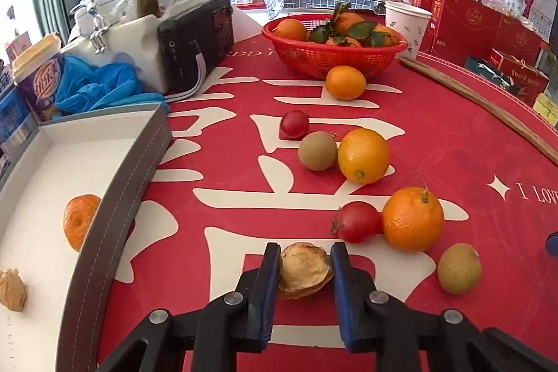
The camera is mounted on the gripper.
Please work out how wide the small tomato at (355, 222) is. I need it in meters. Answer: 0.026 m
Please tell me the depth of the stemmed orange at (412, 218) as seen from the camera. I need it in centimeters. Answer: 11.3 cm
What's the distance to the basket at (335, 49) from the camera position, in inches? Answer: 7.7 in
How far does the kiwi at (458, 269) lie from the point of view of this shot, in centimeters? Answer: 10.0 cm
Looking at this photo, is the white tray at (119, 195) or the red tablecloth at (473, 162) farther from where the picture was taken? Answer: the red tablecloth
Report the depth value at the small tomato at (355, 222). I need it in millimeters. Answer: 123 mm
